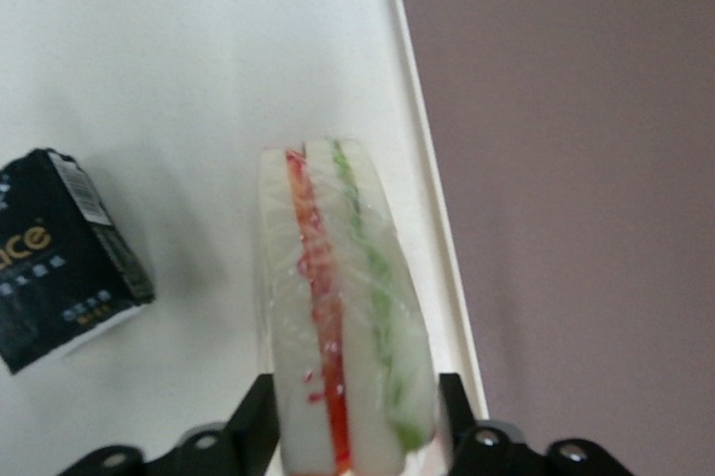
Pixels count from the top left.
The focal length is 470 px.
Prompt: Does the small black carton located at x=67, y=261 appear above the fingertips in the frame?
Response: Yes.

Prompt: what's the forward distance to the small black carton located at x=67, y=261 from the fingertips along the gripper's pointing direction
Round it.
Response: 2 centimeters forward.

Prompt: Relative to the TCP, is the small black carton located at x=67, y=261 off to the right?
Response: no

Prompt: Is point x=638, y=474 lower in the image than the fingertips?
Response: Yes.

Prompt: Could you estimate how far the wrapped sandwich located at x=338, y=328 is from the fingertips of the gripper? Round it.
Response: About 4 centimeters straight-line.

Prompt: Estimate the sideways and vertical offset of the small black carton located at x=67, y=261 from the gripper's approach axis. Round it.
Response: You'd move 11 centimeters left and 4 centimeters up.

